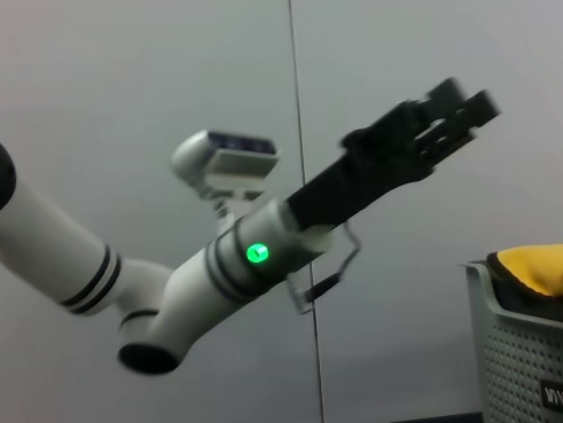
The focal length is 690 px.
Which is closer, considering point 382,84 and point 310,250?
point 310,250

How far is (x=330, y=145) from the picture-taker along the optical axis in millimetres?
805

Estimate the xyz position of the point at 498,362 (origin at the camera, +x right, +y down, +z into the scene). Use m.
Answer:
(0.195, 0.136, 0.627)

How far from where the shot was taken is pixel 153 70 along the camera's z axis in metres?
0.778

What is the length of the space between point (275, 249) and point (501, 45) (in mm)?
496

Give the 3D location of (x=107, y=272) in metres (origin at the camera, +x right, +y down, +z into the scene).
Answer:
(-0.125, 0.044, 0.506)

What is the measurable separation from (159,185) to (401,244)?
0.289 m

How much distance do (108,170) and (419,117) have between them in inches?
16.58

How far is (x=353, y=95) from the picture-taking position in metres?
0.809

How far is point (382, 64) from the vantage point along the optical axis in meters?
0.813

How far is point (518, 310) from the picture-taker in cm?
61.5

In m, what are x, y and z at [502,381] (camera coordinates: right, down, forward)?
(0.196, 0.150, 0.621)

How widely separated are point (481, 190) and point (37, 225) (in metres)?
0.542

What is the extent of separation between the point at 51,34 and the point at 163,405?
422mm

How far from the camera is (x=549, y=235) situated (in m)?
0.844

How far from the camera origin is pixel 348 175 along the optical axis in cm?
47.1

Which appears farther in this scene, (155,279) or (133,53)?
(133,53)

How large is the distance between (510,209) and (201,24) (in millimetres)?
427

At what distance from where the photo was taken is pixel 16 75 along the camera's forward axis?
75.8cm

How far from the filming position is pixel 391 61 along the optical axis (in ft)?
2.672
